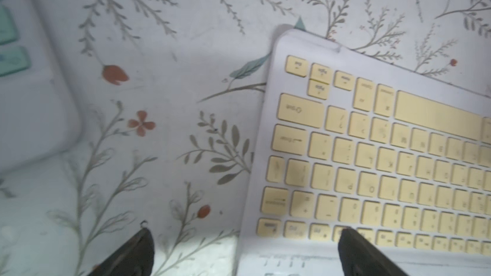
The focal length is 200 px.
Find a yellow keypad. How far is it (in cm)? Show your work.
Pixel: (323, 171)
Edges: (321, 189), (324, 165)
Span in the image = √((324 - 321)² + (189 - 165)²) = 24 px
Actual span ≈ 1.4 cm
Distance from the camera = focal length · actual span / span in the image = 200 · 1.4 / 24 = 11.7 cm
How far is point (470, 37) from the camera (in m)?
0.146
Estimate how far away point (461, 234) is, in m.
0.141
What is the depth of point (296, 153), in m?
0.115
